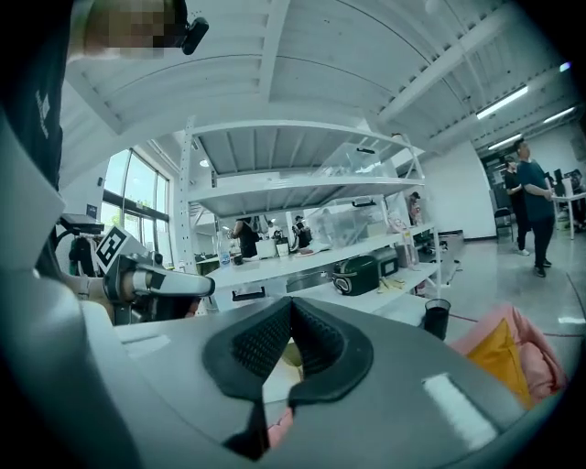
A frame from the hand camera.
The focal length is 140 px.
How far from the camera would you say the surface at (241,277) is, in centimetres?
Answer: Maybe 59.5 centimetres.
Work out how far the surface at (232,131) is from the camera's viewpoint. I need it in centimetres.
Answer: The depth is 71.1 centimetres.
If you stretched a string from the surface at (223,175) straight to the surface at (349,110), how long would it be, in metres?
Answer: Close to 1.935 metres.
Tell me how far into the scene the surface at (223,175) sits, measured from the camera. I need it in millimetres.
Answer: About 1184 millimetres.
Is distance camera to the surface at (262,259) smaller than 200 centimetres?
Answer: Yep
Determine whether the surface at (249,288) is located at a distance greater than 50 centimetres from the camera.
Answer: Yep
